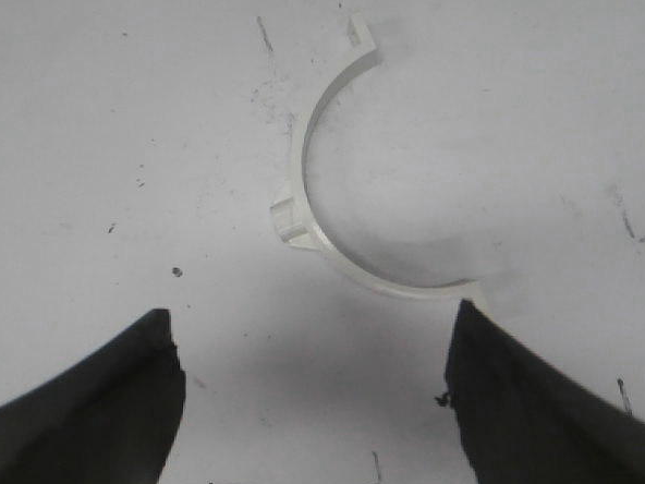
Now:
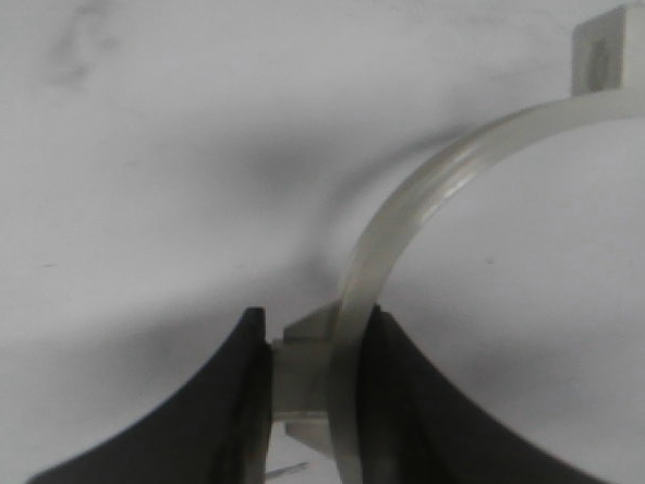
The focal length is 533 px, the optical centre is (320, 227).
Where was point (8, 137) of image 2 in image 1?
[458, 16]
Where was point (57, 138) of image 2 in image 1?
[488, 16]
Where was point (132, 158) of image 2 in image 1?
[535, 26]
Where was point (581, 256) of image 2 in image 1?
out of view
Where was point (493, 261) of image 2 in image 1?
out of view
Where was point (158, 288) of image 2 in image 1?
[553, 109]
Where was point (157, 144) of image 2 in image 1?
[551, 17]
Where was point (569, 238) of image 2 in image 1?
out of view
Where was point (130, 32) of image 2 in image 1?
out of view
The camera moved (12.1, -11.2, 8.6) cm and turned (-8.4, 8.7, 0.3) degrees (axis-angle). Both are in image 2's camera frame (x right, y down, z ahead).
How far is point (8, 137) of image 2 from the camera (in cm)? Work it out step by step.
Match in image 1: (458, 16)
Lens distortion: small
With the camera's turn undone = (458, 16) rotated by (8.4, -8.7, -0.3) degrees = (380, -74)
Disparity in x = 380 - 8 = 372 px
Pixels from centre = 380 - 320 = 60 px
Depth = (focal length · move right - pixels from centre · move ahead) / disparity = (533 · 12.1 - 60 · 8.6) / 372 = (6449.3 - 516) / 372 = 5933.3 / 372 = 15.9 cm
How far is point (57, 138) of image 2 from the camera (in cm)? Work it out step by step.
Match in image 1: (488, 16)
Lens distortion: small
With the camera's turn undone = (488, 16) rotated by (8.4, -8.7, -0.3) degrees = (410, -72)
Disparity in x = 410 - 57 = 353 px
Pixels from centre = 410 - 320 = 90 px
Depth = (focal length · move right - pixels from centre · move ahead) / disparity = (533 · 12.1 - 90 · 8.6) / 353 = (6449.3 - 774) / 353 = 5675.3 / 353 = 16.1 cm
